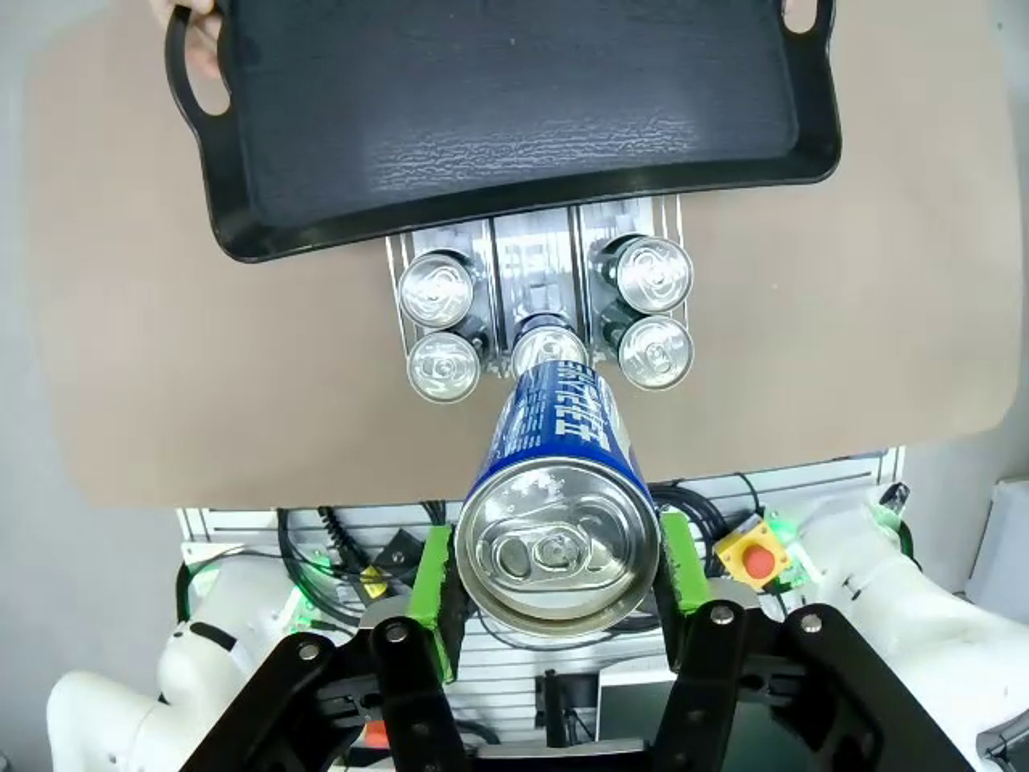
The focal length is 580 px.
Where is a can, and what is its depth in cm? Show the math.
Position in the image: (438, 290)
Opposite edges: (436, 251), (436, 328)
Span in the image = 328 - 251 = 77 px
Actual span ≈ 5.3 cm
Depth = focal length × actual span / span in the image = 580 × 5.3 / 77 = 39.9 cm
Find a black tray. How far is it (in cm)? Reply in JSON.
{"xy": [380, 116], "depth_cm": 31.7}
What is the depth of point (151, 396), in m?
0.55
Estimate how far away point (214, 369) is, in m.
0.54
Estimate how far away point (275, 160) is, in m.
0.32
